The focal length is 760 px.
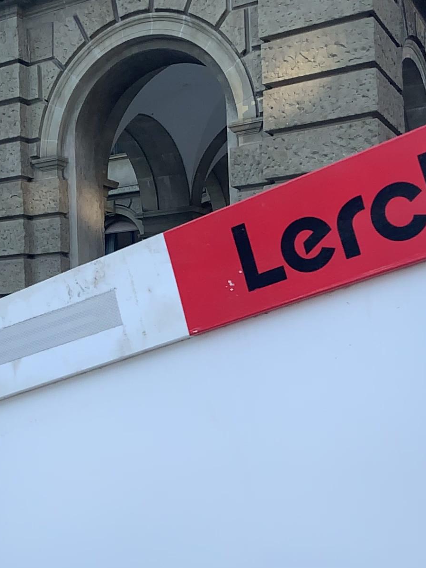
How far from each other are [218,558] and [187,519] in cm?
7

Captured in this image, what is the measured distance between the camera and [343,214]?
92cm

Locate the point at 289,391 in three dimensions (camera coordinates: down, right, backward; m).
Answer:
(0.13, 0.10, -0.95)

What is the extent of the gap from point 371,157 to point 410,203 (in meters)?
0.08

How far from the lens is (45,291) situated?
3.65 feet

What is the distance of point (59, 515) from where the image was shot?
110 cm

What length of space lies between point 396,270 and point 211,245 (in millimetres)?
239

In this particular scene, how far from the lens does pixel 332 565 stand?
0.91 meters

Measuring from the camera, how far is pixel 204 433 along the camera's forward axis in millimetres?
999

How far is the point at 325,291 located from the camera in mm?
929

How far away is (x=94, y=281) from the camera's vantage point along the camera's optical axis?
1063 millimetres

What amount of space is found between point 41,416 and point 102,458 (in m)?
0.12

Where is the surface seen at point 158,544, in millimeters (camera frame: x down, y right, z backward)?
(354, -74, -1019)

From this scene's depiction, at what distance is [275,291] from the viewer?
3.11 feet

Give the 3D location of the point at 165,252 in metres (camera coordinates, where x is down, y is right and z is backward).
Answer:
(-0.04, -0.06, -1.03)

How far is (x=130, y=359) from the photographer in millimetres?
1062
